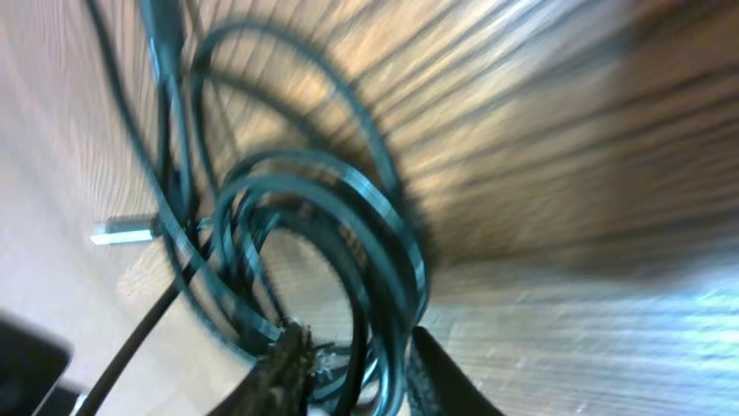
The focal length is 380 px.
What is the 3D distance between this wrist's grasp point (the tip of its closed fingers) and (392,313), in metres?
0.026

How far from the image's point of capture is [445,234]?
0.104 metres

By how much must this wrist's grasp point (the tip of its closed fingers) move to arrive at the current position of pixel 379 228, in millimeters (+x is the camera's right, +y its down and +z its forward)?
(4, -28, 21)

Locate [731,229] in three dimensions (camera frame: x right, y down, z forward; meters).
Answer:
(0.062, 0.004, 0.063)

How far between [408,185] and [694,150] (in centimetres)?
6.1

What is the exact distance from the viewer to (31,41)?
0.278m

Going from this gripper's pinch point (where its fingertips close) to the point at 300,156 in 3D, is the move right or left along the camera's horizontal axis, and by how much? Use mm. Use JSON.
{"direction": "left", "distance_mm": 22}

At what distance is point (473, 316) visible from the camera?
0.112 metres

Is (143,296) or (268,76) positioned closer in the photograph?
(268,76)

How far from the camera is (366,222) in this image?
0.380 feet

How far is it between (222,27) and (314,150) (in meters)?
0.052

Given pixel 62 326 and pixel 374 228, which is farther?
pixel 62 326

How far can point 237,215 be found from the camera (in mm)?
160

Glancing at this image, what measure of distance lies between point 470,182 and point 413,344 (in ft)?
0.133

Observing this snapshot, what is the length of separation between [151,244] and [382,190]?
0.969ft

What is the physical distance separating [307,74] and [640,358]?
0.111 meters

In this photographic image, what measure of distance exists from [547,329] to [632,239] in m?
0.035

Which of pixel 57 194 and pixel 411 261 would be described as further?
pixel 57 194

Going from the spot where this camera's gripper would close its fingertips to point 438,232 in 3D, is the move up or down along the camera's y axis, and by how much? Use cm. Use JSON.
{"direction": "up", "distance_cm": 2.7}

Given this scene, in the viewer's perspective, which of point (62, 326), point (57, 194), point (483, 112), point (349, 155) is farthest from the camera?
point (62, 326)

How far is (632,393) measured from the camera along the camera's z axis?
9.0cm

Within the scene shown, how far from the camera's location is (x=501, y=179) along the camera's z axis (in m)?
0.086

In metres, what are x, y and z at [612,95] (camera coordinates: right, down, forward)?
(0.043, -0.019, 0.065)

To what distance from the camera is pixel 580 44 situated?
0.064 meters

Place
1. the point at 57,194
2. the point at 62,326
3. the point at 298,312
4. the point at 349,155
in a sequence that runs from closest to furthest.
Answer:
the point at 349,155
the point at 298,312
the point at 57,194
the point at 62,326

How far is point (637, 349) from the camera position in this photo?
0.084 meters

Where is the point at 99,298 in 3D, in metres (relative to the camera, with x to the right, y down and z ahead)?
(-0.492, 0.171, 0.685)
